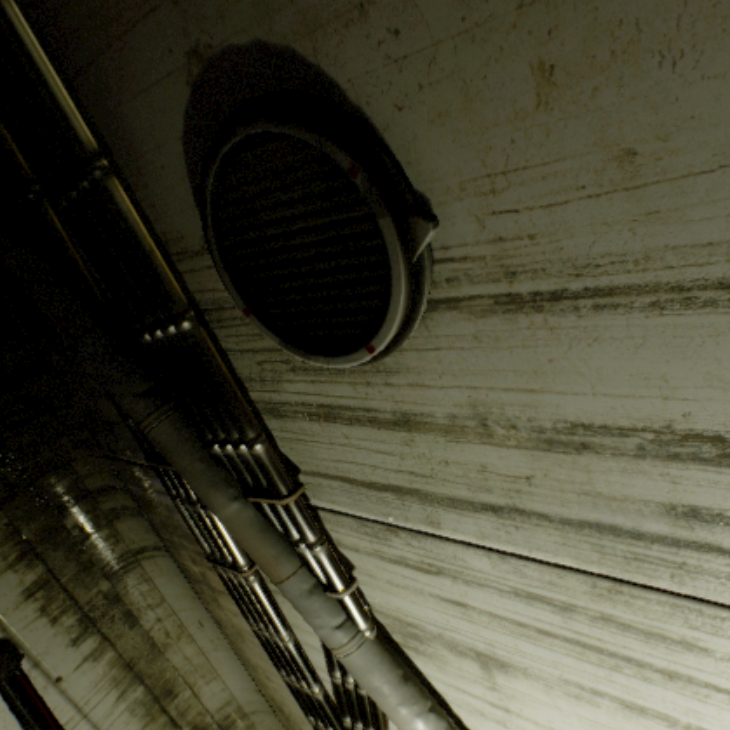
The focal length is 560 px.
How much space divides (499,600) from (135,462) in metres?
2.63

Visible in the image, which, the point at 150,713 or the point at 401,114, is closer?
the point at 401,114

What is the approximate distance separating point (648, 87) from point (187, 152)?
4.51 ft

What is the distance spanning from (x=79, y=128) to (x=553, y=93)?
159cm

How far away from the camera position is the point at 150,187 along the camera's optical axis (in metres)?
2.10

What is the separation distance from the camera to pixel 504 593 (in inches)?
84.5

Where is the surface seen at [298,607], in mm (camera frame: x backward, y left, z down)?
(-2700, 338, 1236)

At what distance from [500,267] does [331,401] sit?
0.91 m

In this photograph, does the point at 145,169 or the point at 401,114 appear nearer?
the point at 401,114

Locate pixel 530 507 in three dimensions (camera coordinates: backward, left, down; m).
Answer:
(-1.83, -0.55, 0.48)

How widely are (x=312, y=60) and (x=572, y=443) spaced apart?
123 centimetres

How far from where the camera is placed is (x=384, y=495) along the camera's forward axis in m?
2.27

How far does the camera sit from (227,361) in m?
2.41

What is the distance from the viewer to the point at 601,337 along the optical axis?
55.5 inches

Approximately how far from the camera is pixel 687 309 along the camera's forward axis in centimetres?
127

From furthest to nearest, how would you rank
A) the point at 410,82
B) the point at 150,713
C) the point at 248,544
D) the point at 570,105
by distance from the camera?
the point at 150,713, the point at 248,544, the point at 410,82, the point at 570,105

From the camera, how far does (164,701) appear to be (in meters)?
4.76

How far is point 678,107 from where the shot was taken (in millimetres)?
1113

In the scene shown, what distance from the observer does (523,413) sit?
1.66 metres

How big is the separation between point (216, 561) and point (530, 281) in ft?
9.51

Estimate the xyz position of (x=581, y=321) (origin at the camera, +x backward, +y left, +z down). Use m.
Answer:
(-1.42, -0.53, -0.10)

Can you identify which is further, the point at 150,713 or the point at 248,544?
the point at 150,713

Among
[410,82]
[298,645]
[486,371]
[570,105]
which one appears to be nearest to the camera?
[570,105]
